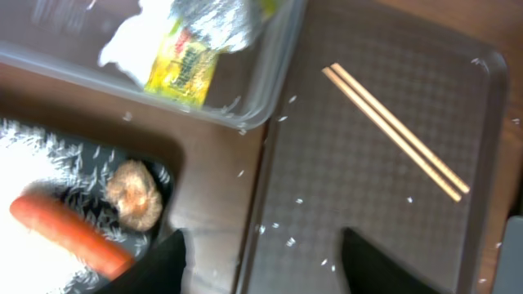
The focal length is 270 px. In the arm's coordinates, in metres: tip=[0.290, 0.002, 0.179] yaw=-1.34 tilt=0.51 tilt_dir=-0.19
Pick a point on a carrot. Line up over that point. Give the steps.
Carrot: at (41, 212)
Spot straight below the gripper: (221, 180)
Offset right in the image ≈ -0.147 m
Offset up in the image ≈ -0.019 m
Image right, in the arm's axes = (cos(yaw), sin(yaw)) = (cos(-1.34), sin(-1.34)) = (0.229, -0.973)
Image up, in the arm's axes = (-sin(yaw), cos(yaw)) = (0.973, 0.229)
Move = offset right · image right + offset up · image up = -0.147 · (0.229, -0.973) + (-0.019) · (0.973, 0.229) = (-0.052, 0.139) m
New position = tip + move = (0.290, 0.002) + (-0.052, 0.139) = (0.238, 0.141) m
Length of the move = √((-0.052)² + 0.139²) = 0.148 m
Lined up before the move (within 0.02 m)? 0.148 ≥ 0.02, so no
